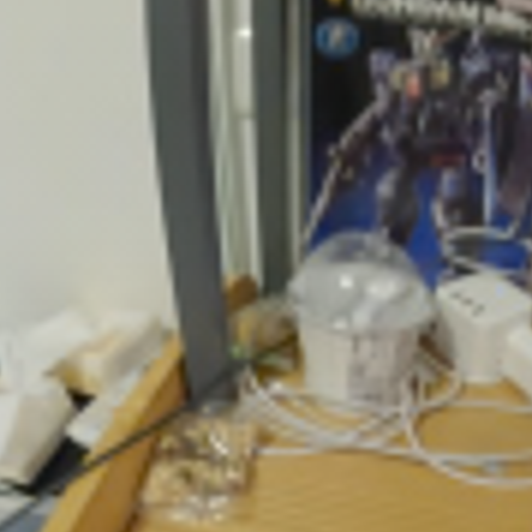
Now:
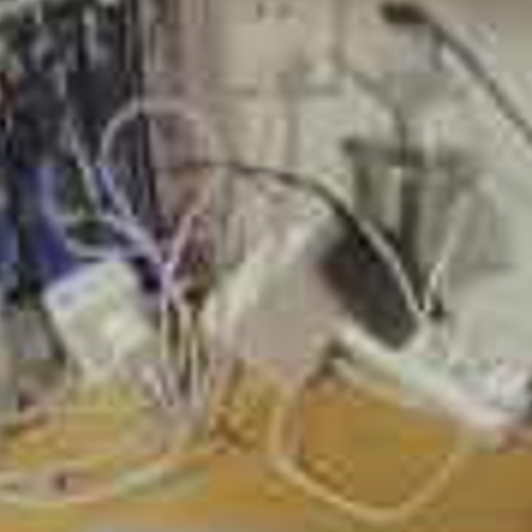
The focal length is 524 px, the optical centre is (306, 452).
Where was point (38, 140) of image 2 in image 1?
[449, 149]
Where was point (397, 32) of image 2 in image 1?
out of view
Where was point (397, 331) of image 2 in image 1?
out of view
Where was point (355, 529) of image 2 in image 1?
out of view
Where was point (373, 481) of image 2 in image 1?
out of view
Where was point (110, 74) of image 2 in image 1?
out of view
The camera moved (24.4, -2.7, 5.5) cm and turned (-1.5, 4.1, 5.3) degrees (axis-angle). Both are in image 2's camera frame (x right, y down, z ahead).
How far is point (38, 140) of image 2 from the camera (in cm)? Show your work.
In image 1: (449, 149)
Lens distortion: too large to triangulate
Depth by eye ≈ 27.5 cm
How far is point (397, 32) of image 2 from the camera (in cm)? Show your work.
In image 1: out of view, so can't triangulate
Depth by eye ≈ 26.2 cm
